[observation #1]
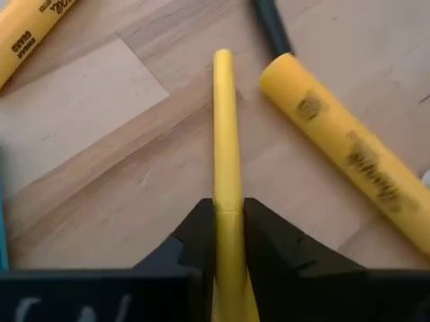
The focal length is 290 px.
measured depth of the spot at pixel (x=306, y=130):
12.1cm.
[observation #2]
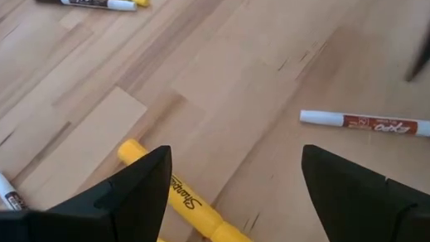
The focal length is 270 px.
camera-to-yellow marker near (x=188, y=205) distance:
18.4cm.
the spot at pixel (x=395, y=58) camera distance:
22.2cm.
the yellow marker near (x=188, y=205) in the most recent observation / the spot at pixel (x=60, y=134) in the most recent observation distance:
13.7cm.
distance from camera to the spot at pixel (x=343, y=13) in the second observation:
24.6cm.
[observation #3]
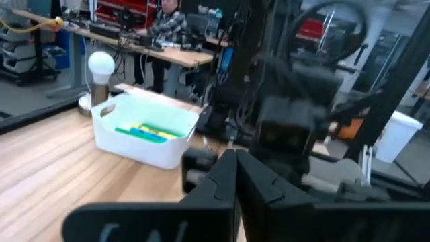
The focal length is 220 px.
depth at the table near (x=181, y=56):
191.0cm.
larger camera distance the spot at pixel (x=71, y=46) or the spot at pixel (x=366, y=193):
The spot at pixel (x=71, y=46).
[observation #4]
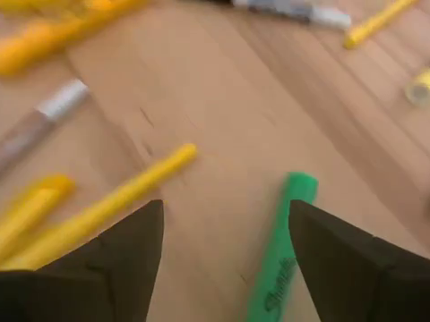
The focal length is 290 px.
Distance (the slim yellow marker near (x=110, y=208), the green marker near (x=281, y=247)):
9.4cm.
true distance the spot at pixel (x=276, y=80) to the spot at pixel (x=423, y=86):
10.0cm.
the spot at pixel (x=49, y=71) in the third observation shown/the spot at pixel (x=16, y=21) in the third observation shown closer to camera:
The spot at pixel (x=16, y=21) in the third observation shown.
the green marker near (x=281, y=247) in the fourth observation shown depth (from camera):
15.6cm.
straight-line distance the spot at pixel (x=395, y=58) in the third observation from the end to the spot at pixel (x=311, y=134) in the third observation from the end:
10.1cm.
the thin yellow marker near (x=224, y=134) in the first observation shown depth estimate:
11.5cm.
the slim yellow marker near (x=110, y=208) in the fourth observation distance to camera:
15.6cm.
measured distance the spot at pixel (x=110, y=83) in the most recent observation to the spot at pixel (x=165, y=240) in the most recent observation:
10.8cm.
